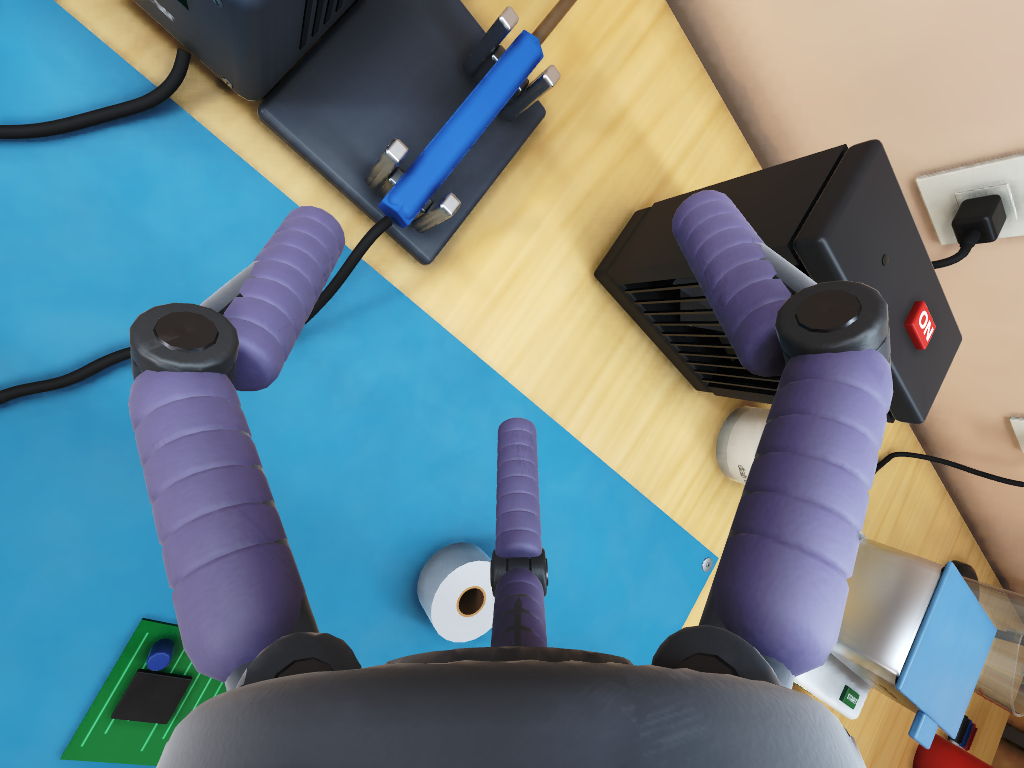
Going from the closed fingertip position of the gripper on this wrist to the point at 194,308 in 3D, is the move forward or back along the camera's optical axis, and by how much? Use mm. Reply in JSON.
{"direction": "back", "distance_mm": 54}

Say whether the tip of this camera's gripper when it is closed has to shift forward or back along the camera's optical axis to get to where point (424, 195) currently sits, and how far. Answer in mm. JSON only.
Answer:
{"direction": "forward", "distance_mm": 90}

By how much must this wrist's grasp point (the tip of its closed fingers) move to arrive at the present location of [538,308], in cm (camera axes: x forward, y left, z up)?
(19.3, -1.9, 3.4)

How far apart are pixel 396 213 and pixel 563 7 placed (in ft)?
0.488

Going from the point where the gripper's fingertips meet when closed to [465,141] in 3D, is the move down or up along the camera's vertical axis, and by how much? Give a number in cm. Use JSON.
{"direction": "up", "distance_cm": 9.9}

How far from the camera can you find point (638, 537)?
0.390 meters

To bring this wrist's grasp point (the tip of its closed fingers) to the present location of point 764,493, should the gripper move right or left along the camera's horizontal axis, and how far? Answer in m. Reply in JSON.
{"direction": "right", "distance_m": 0.033}

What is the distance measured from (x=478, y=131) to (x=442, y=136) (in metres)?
0.020

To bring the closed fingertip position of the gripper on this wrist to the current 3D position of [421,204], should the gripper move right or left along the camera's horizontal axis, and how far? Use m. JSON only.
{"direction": "left", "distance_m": 0.042}

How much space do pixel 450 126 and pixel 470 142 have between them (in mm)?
12

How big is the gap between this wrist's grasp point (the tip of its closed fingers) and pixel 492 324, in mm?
179

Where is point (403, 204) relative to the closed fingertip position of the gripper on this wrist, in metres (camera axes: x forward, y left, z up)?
(0.086, 0.050, 0.064)

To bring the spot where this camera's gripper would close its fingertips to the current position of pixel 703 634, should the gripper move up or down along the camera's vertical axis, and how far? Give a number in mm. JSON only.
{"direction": "down", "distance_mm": 47}

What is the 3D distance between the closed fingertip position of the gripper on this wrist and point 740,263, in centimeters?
6.1

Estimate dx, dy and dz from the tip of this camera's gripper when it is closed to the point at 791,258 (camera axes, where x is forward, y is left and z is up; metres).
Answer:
(0.088, -0.130, 0.040)

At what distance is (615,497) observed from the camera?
0.373 m

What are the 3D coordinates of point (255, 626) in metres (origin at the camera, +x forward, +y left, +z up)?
(0.054, 0.030, -0.028)

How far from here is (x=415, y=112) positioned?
0.842ft

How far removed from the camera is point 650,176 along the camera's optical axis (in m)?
0.355

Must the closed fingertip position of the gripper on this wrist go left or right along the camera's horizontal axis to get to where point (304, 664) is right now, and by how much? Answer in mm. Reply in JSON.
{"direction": "left", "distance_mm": 23}
